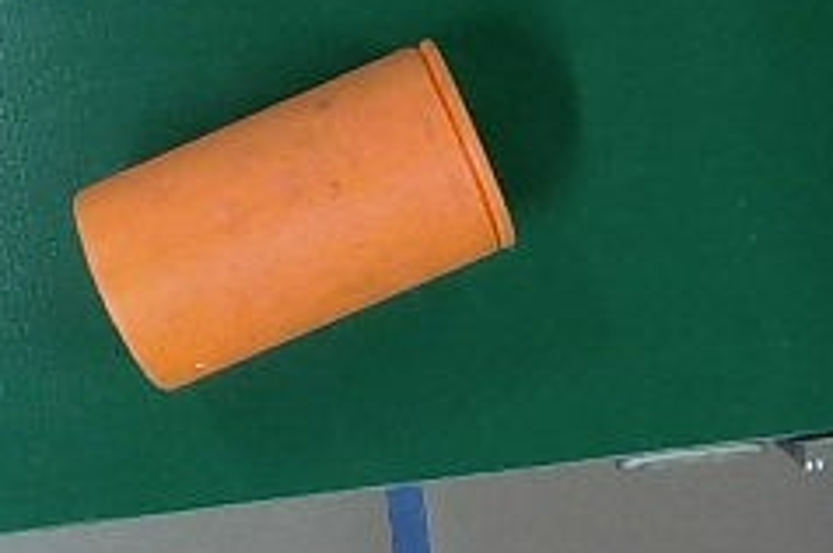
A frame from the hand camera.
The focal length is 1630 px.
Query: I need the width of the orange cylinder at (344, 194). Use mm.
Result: 46 millimeters.
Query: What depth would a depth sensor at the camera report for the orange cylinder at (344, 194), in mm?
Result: 330 millimeters.
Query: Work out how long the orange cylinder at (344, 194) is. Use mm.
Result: 83 millimeters.
